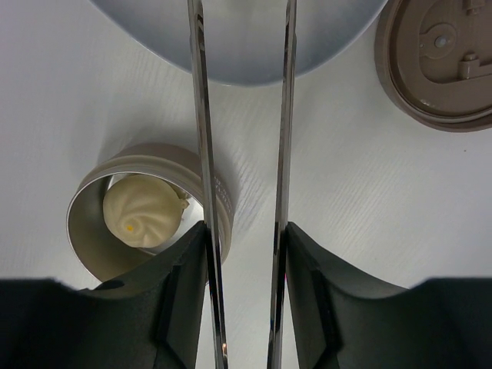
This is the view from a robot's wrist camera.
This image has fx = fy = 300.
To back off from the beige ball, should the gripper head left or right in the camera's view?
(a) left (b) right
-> (b) right
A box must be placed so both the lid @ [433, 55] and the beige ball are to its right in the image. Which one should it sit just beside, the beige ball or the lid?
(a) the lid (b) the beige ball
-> (b) the beige ball
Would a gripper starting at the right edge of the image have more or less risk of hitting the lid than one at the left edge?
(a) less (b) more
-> (b) more
